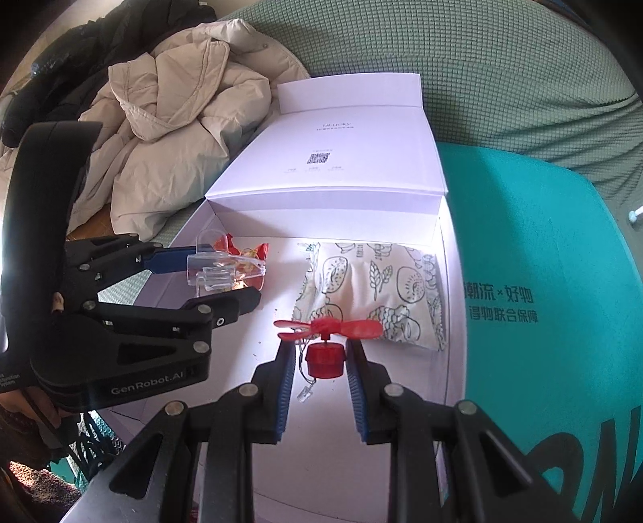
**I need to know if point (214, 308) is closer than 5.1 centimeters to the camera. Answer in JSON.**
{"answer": false}

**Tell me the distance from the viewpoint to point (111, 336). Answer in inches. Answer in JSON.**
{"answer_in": 2.8}

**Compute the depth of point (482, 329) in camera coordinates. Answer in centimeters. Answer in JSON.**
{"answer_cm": 14.7}

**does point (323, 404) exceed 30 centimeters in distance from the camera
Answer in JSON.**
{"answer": false}

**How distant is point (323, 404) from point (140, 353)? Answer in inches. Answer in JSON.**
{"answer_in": 4.3}

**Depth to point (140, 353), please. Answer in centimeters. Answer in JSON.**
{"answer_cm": 7.7}

